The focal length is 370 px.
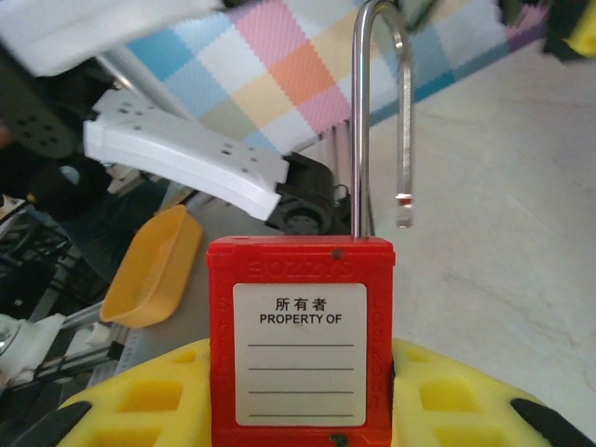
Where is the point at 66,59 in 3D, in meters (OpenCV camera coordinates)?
(-0.179, -0.131, 0.286)

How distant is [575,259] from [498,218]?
8.3 centimetres

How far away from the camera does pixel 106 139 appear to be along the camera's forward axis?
0.34m

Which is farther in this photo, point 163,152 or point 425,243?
point 425,243

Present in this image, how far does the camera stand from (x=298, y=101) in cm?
67.1

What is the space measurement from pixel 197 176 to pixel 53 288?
3.10 m

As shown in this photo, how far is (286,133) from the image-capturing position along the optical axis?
2.374ft

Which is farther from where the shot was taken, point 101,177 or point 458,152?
point 101,177

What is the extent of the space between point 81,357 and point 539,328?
0.76m

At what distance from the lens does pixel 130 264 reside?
2.440 ft

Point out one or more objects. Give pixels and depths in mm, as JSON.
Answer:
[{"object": "red padlock", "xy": [299, 349], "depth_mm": 74}, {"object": "shackle", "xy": [377, 113], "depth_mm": 674}]

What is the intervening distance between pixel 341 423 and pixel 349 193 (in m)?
0.49

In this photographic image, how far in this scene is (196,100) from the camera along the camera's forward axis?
26.75 inches

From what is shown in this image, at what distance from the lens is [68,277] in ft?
9.63

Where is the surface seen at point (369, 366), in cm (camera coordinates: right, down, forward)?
(1.5, 2.9, 7.4)

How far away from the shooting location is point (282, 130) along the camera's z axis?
0.72 meters

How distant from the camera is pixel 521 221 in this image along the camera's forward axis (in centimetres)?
37.0

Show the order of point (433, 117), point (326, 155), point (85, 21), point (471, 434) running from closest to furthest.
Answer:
point (471, 434) < point (85, 21) < point (433, 117) < point (326, 155)
